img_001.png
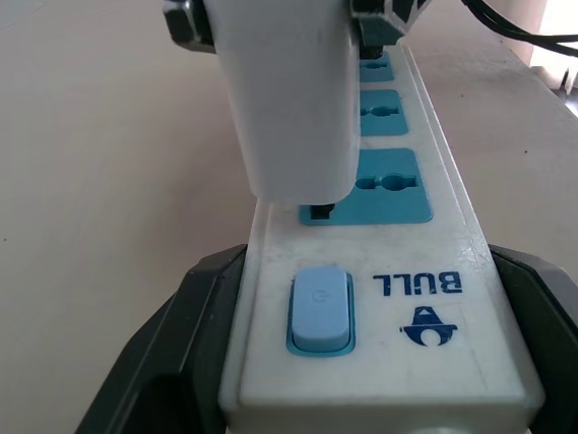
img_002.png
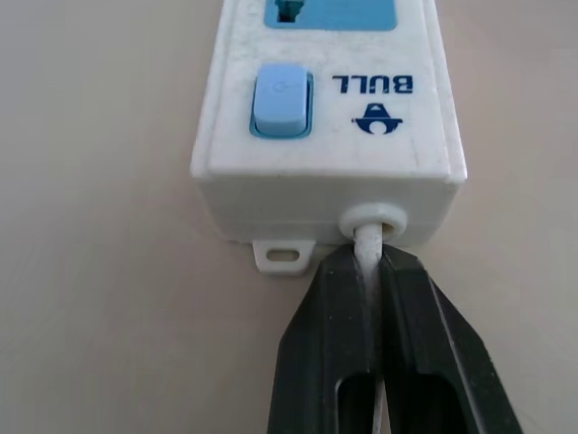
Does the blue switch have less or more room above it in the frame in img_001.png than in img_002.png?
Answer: more
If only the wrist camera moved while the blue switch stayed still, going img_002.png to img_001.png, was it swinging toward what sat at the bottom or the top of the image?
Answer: the top
